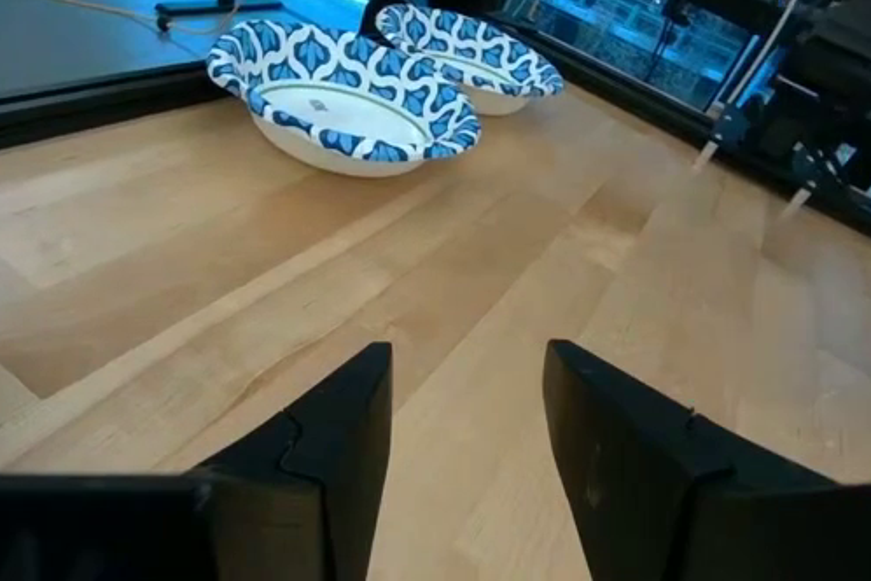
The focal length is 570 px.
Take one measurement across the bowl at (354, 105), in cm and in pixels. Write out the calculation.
True size: about 16.9 cm
Opposite edges: (208, 57), (472, 145)
Size in the image = sqrt((472 - 208)^2 + (145 - 57)^2) = 278 px
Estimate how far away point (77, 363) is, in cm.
20.5
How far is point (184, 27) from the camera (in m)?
2.472
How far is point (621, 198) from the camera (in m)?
0.474
